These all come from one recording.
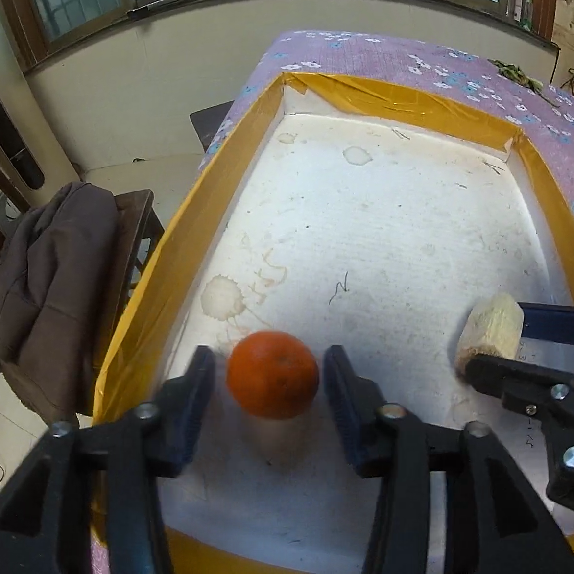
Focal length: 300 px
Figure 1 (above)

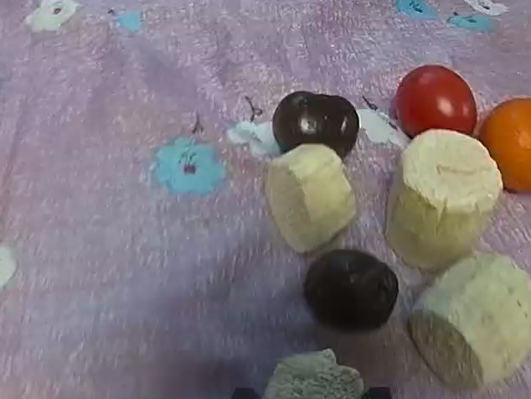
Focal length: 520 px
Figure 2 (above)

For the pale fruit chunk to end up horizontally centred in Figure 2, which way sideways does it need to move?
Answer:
Left
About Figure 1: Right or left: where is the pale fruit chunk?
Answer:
Right
